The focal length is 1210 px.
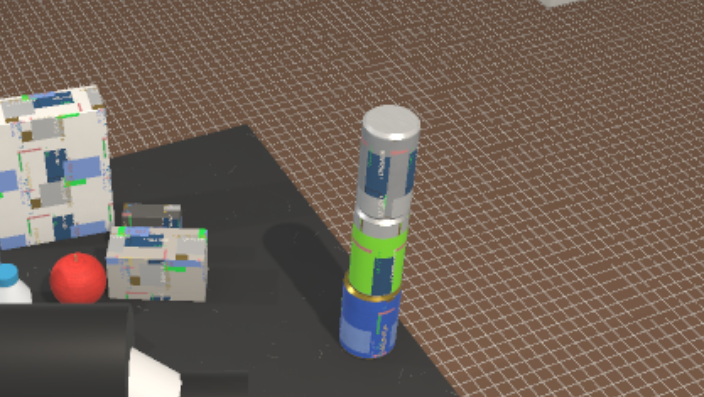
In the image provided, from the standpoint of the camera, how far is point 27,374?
998 mm

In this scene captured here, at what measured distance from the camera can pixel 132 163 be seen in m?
1.863

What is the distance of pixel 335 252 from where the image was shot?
68.07 inches

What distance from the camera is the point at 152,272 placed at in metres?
1.596

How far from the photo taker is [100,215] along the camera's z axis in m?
1.708

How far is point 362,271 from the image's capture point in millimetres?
1478

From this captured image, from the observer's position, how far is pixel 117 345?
101.0 cm

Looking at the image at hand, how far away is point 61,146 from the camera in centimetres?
161.4
